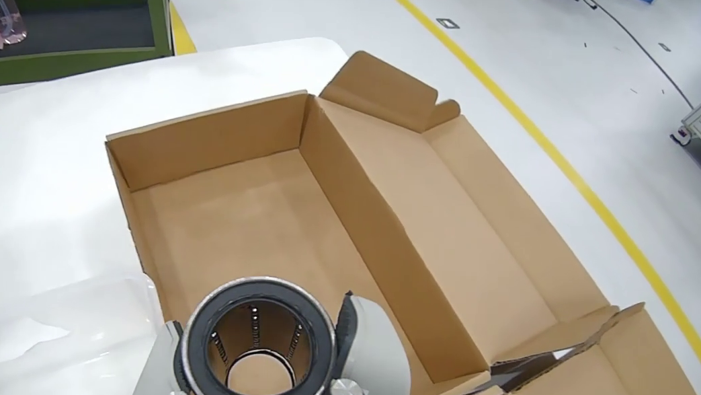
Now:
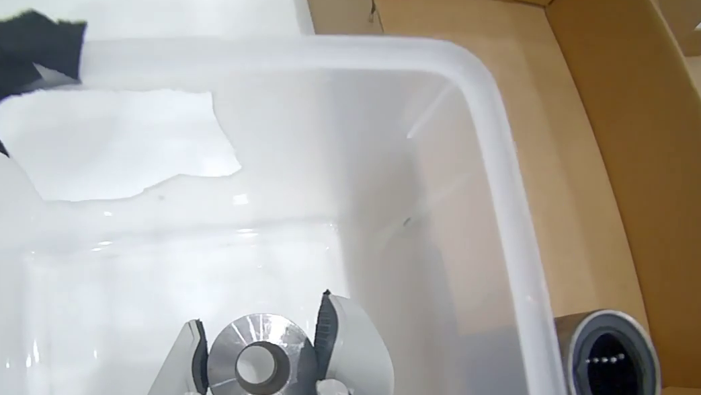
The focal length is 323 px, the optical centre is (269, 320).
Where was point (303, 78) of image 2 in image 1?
[65, 299]
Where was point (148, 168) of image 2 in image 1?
[19, 344]
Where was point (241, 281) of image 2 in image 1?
[103, 386]
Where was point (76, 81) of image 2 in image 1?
out of view
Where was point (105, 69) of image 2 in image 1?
out of view
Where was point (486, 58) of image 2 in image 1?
[254, 201]
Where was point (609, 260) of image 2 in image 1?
hidden
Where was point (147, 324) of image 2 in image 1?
out of view
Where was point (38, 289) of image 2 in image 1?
out of view
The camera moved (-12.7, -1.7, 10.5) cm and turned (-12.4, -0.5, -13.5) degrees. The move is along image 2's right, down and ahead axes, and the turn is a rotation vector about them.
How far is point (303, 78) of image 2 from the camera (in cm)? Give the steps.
Same point in image 1: (65, 299)
Lens distortion: too large to triangulate
Estimated depth ≈ 8.9 cm
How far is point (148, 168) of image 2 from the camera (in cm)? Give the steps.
Same point in image 1: (19, 344)
Lens distortion: small
With the camera's turn undone = (19, 344) rotated by (12.4, 0.5, 13.5) degrees = (26, 214)
Disparity in x = 26 - 148 = -122 px
Pixels from centre = 26 - 269 = -243 px
Depth = (focal length * move right - pixels from centre * move ahead) / disparity = (323 * (-12.7) - (-243) * 10.5) / (-122) = (-4102.1 - (-2551.5)) / (-122) = -1550.6 / (-122) = 12.7 cm
